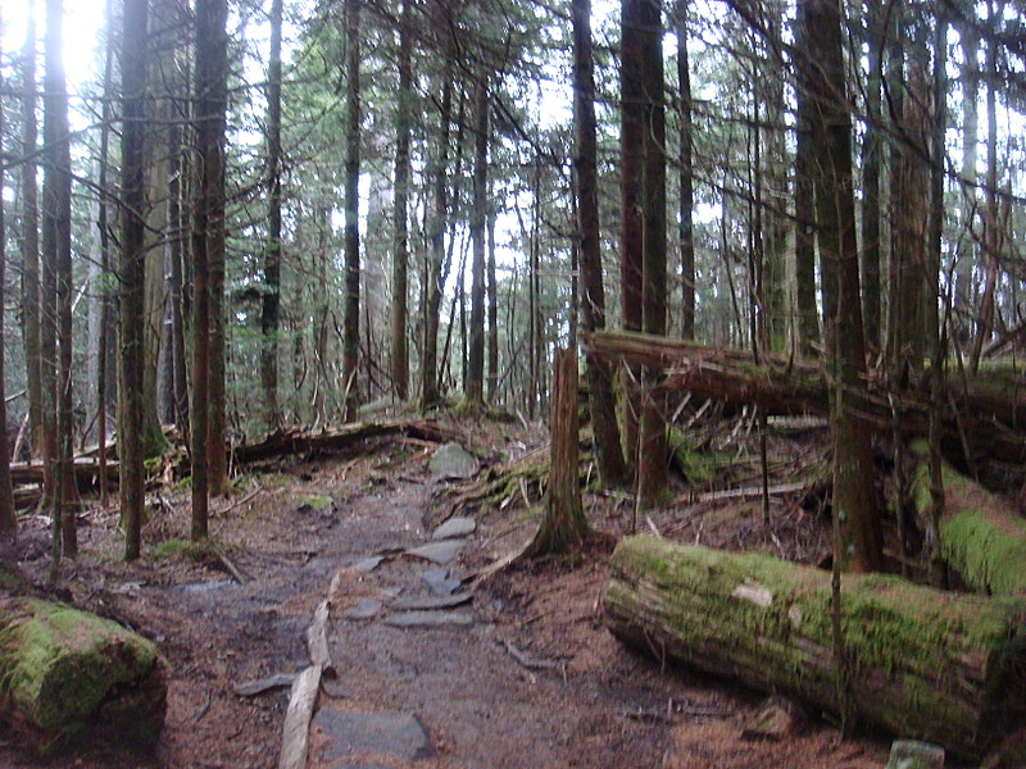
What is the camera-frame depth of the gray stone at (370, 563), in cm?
927.7
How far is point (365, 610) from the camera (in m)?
7.54
